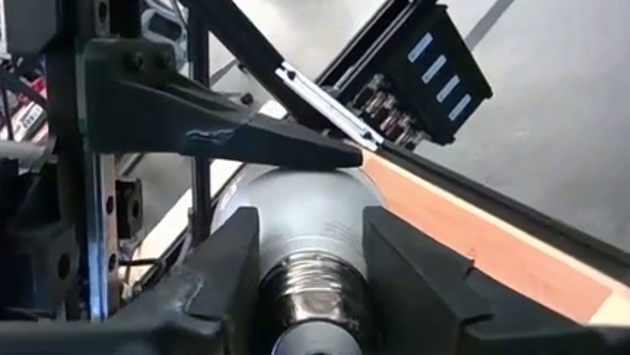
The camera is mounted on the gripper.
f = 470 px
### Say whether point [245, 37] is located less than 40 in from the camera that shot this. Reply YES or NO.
YES.

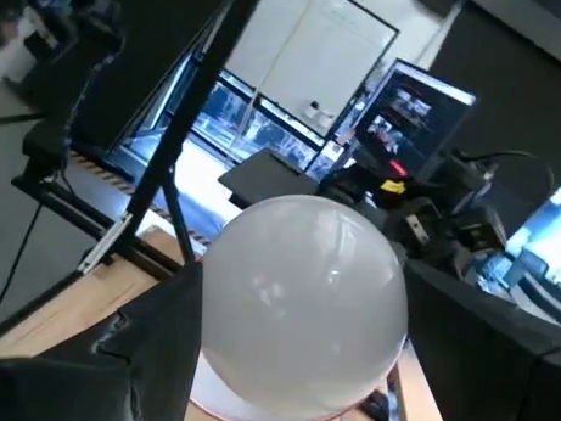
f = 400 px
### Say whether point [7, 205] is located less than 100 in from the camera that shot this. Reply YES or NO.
YES.

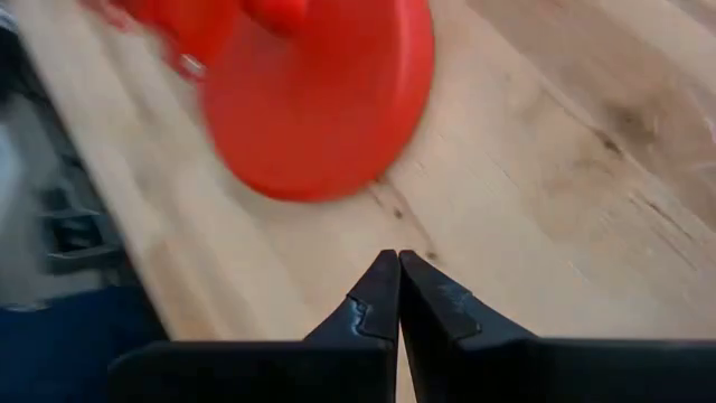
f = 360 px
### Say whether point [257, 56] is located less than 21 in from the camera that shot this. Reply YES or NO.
YES.

